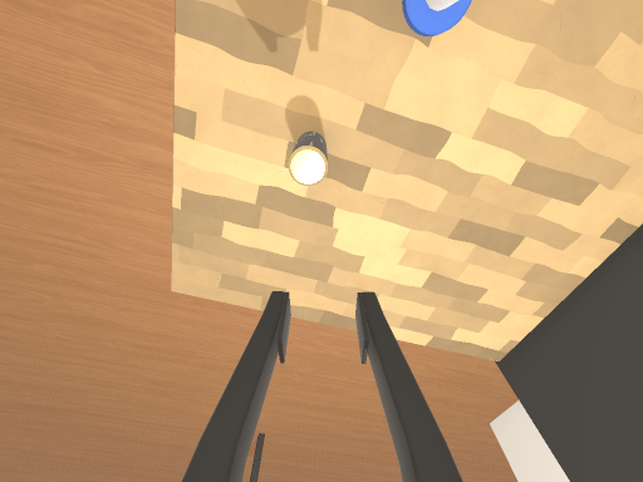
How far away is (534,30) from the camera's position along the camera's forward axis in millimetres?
377

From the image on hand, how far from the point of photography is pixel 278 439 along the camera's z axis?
2.35 meters

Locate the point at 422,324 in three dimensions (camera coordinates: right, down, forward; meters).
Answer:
(0.265, 0.219, 0.685)

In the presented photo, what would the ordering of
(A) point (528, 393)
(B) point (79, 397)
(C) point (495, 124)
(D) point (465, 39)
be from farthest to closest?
(B) point (79, 397) → (A) point (528, 393) → (C) point (495, 124) → (D) point (465, 39)

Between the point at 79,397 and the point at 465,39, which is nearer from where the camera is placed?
the point at 465,39

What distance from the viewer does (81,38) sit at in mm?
888

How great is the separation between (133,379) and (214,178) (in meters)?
2.13

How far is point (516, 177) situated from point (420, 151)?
0.19 m

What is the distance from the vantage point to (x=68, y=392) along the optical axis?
1.97 m

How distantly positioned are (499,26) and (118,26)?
1.13m

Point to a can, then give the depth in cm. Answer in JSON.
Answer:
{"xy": [309, 160], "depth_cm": 33.9}

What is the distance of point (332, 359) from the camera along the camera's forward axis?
1.76 metres

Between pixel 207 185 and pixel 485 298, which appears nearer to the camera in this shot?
pixel 207 185

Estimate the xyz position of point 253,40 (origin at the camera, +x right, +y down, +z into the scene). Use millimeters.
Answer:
(-100, -294, 384)

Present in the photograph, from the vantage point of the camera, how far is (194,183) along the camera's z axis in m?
0.49

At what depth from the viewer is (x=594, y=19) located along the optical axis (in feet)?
1.22

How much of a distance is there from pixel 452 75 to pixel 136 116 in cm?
112.2

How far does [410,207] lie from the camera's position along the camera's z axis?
0.52 meters
